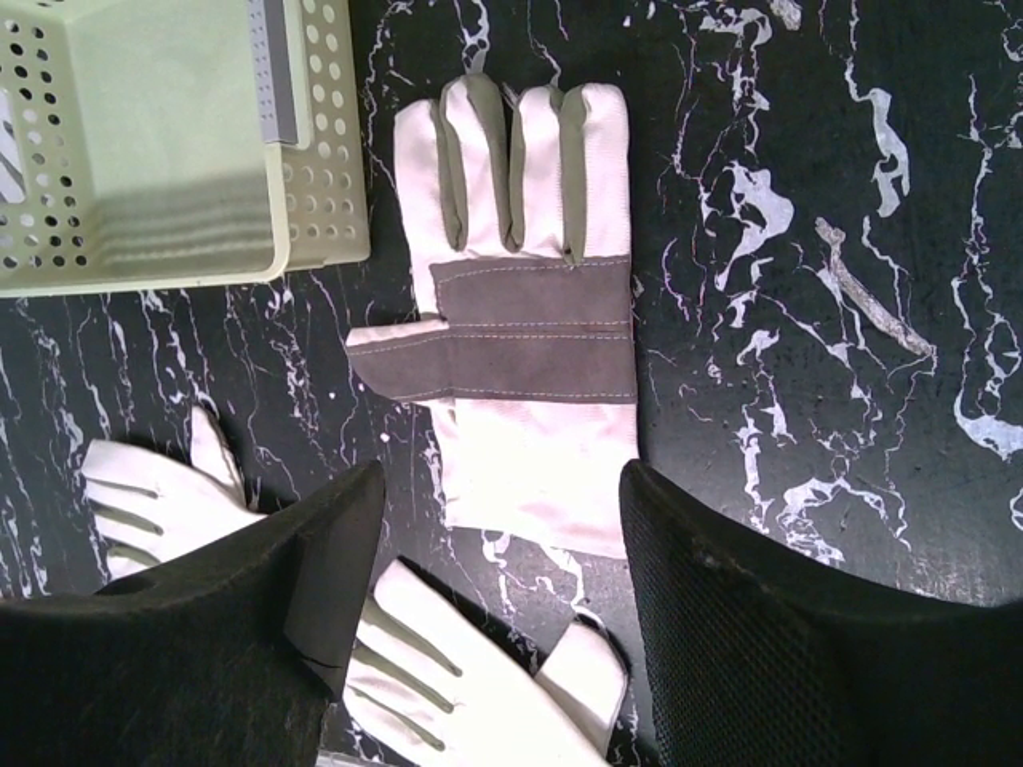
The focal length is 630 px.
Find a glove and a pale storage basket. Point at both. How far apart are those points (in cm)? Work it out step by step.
Glove: pixel (517, 355), depth: about 34.5 cm
Pale storage basket: pixel (151, 174), depth: about 45.5 cm
Offset in the image plane: about 30.1 cm
Depth offset = 45.5 - 34.5 = 11.0 cm
Distance = sqrt(offset in the image plane^2 + depth offset^2) = sqrt(30.1^2 + 11.0^2) = 32.0 cm
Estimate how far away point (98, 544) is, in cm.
59.6
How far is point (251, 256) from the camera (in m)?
0.42
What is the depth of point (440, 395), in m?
0.36
